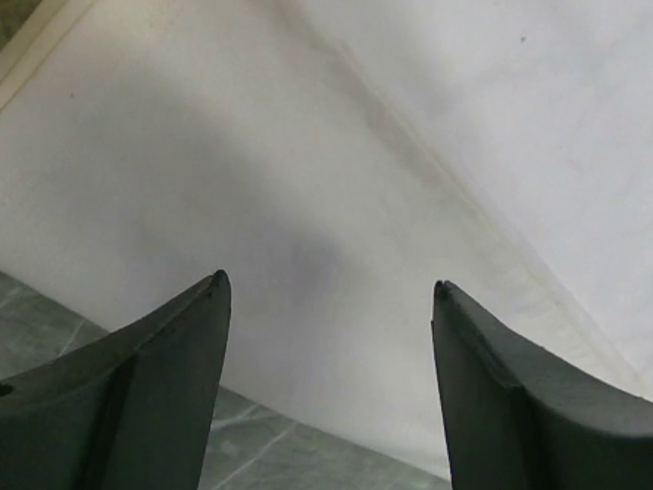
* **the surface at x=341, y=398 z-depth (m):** 0.239
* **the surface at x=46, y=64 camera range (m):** 0.153
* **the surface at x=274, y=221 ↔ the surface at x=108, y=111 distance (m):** 0.063
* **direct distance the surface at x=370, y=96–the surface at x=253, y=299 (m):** 0.082
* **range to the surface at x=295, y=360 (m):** 0.222
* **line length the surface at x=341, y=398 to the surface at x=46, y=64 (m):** 0.161
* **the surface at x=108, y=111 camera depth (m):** 0.164
